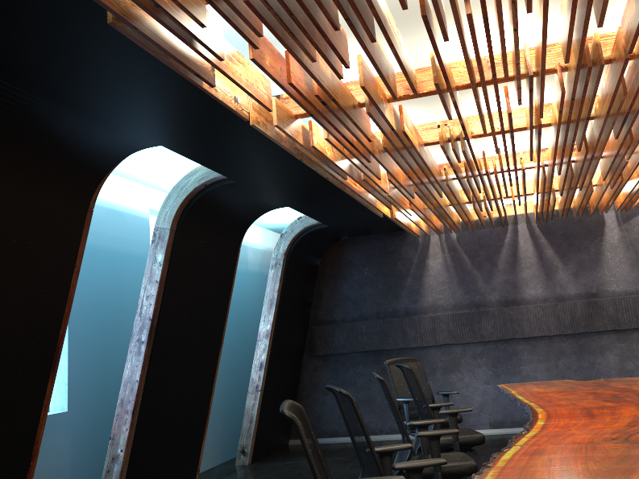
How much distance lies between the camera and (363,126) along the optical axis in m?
5.06

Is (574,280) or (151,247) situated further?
(574,280)

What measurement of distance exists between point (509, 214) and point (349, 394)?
7375 mm

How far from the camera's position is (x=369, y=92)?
168 inches

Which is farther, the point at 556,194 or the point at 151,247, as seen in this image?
the point at 556,194

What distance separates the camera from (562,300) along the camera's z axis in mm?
10419

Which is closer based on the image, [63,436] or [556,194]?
[63,436]

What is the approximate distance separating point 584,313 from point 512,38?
24.4 feet

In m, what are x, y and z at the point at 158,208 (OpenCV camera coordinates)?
(-2.07, -0.41, 9.07)

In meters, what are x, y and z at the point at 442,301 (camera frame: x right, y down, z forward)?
(1.86, 0.92, 10.90)

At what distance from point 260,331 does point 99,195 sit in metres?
3.18

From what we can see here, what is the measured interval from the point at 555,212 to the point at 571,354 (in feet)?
6.71

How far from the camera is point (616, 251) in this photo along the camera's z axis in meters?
10.3

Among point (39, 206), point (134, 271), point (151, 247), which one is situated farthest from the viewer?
point (134, 271)

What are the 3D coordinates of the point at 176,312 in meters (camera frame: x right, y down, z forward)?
(-1.42, 0.72, 7.12)

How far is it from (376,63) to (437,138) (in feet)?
8.18

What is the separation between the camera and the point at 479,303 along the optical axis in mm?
10744

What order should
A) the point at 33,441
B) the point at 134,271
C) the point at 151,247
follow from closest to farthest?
1. the point at 33,441
2. the point at 151,247
3. the point at 134,271

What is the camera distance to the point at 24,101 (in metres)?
4.17

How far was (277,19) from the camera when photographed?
314 cm

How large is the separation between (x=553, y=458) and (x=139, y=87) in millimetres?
3031

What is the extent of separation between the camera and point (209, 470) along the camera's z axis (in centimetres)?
958

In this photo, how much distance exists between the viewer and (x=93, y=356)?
24.4ft
